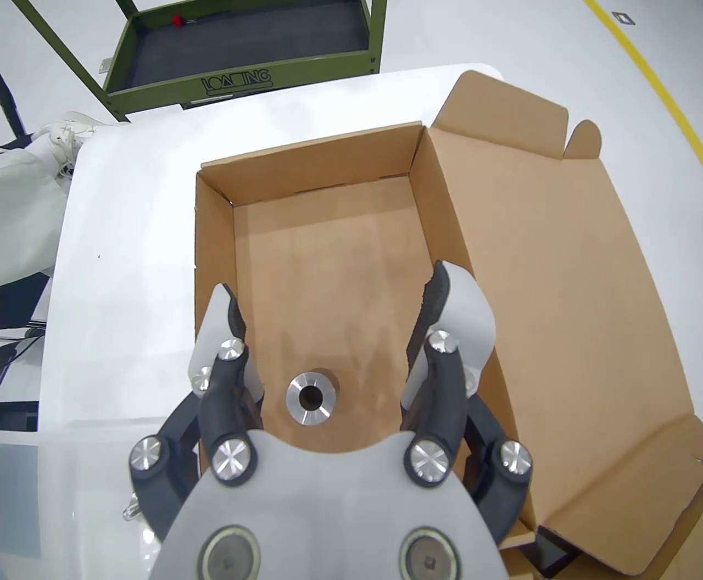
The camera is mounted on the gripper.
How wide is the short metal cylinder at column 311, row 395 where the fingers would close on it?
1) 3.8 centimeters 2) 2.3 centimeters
1) 3.8 centimeters
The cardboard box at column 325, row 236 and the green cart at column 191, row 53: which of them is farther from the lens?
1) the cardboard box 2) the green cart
2) the green cart
